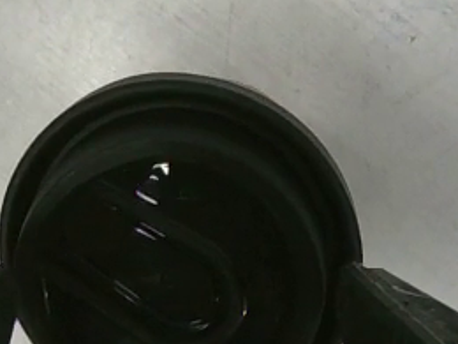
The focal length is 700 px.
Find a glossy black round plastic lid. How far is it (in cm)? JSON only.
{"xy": [177, 224], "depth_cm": 15.2}
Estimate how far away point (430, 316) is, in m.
0.104
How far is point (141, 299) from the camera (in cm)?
15.9
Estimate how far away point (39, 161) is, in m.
0.163
